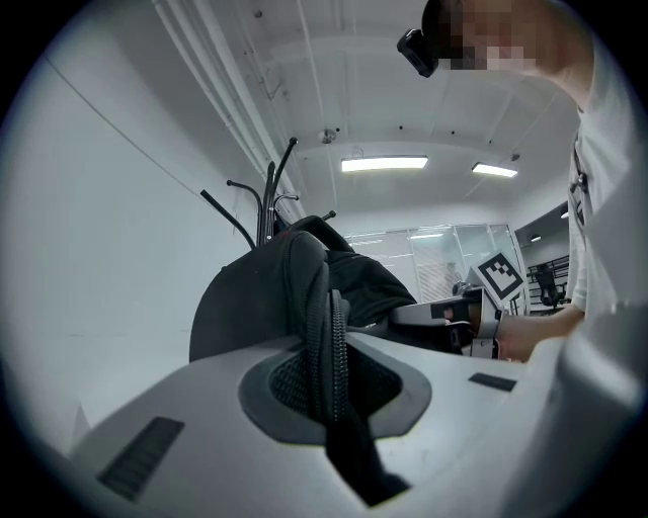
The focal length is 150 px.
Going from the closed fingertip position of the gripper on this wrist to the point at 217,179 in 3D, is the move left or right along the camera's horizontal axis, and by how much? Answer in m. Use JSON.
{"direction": "left", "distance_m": 1.128}

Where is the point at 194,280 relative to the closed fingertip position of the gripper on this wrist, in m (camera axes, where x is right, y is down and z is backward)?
(-1.018, 0.118, -0.842)

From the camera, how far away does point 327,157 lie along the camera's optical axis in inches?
90.00

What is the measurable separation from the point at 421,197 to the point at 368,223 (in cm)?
128.9

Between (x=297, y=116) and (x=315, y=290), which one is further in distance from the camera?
(x=297, y=116)

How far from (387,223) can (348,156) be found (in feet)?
4.424

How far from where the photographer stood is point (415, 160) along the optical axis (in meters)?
1.592

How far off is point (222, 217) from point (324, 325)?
1703mm

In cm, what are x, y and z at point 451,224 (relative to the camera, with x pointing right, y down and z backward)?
(246.4, -68.5, -252.4)

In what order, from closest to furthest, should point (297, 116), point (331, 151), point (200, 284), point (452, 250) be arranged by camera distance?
1. point (200, 284)
2. point (297, 116)
3. point (331, 151)
4. point (452, 250)

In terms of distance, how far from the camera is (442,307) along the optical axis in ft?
0.543

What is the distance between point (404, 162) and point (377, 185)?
3.826ft

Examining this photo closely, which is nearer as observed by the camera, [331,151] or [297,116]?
[297,116]

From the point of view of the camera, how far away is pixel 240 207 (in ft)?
5.453

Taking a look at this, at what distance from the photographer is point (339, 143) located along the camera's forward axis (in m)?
2.025

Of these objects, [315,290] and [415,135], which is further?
[415,135]

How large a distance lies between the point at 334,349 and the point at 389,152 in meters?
2.920

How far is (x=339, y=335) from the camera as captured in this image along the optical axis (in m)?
0.078

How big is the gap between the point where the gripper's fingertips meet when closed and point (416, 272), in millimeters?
2821

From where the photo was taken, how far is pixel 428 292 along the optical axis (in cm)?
235.1

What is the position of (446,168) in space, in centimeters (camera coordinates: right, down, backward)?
(236.1, -179.4, -232.8)

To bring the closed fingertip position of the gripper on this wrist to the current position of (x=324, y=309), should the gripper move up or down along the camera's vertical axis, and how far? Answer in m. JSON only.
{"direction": "up", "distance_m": 0.024}

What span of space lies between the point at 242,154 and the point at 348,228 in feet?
6.745

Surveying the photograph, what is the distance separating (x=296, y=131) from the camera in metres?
1.930

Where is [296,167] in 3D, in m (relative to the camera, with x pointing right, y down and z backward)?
(-0.473, -1.396, -2.117)

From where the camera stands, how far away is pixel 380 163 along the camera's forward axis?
165.9 cm

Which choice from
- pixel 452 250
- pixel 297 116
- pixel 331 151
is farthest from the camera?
pixel 452 250
